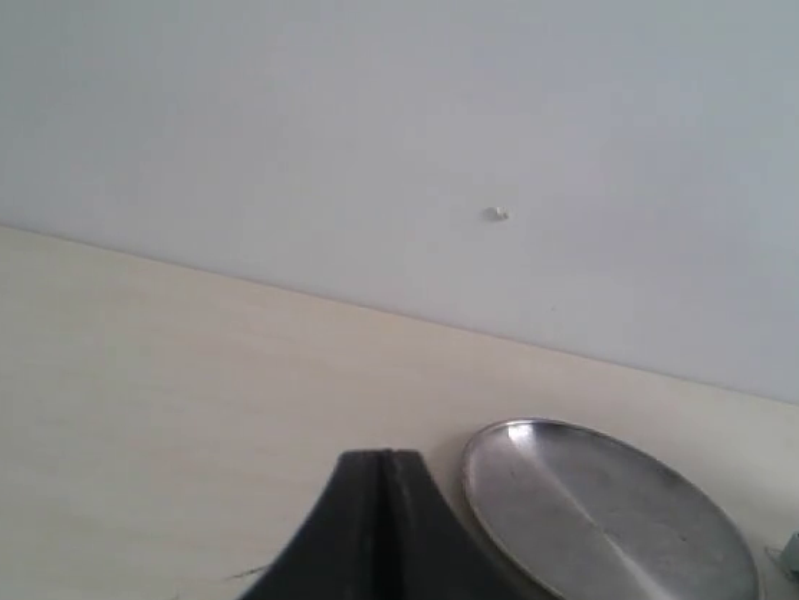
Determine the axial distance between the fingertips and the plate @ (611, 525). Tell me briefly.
30.6 cm forward.

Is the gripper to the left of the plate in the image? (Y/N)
Y.

